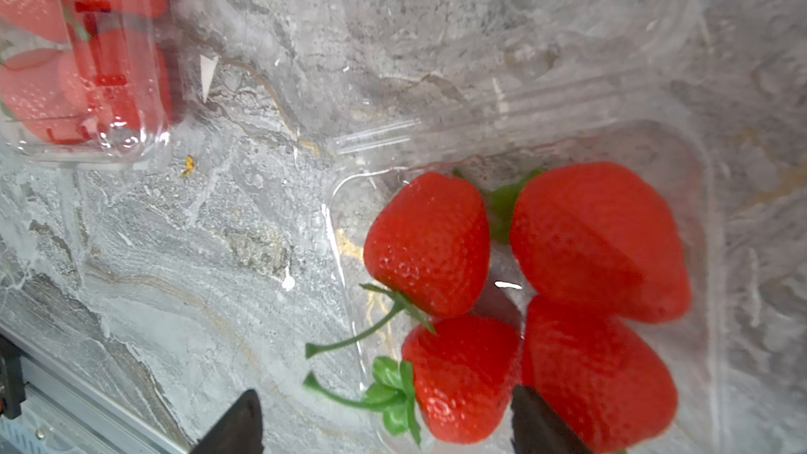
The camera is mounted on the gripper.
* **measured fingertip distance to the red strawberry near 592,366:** 5 cm
